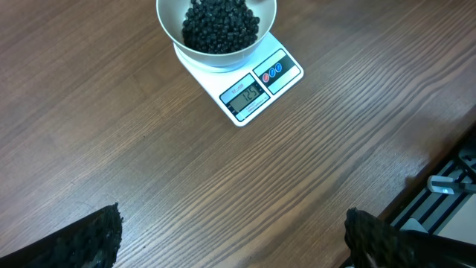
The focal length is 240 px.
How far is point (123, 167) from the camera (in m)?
0.380
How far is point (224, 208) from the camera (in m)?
0.375
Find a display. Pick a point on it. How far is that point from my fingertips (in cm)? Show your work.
Where the fingertips would meet: at (236, 220), depth ≈ 9.5 cm
Display: at (250, 93), depth ≈ 39.5 cm
Forward = object depth - fingertip depth = 39.5 - 9.5 = 30.0 cm
Right of the fingertips ≈ 1.9 cm
Down from the fingertips ≈ -10.1 cm
Total distance = √(forward² + right² + down²) = √(30.0² + 1.9² + (-10.1)²) = 31.7 cm
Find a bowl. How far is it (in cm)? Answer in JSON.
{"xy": [167, 15], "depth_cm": 35.0}
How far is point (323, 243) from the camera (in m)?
0.373
